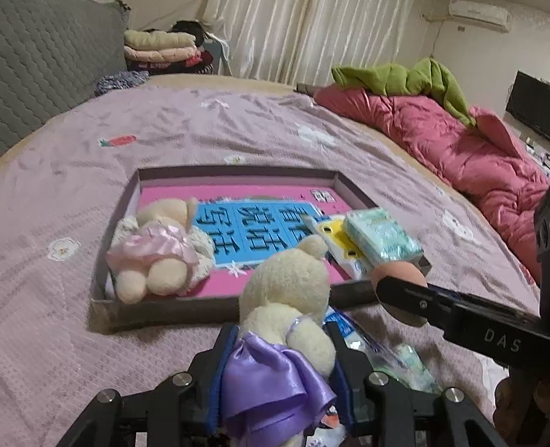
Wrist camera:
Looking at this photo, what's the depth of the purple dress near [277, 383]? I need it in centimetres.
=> 6.8 cm
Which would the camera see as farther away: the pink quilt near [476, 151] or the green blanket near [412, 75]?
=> The green blanket
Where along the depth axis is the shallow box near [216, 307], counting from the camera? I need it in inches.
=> 6.5 in
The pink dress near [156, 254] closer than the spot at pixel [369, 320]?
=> Yes
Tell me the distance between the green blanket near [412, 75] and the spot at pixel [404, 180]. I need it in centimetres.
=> 73.2 cm
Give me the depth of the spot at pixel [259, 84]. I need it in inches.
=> 53.1 in
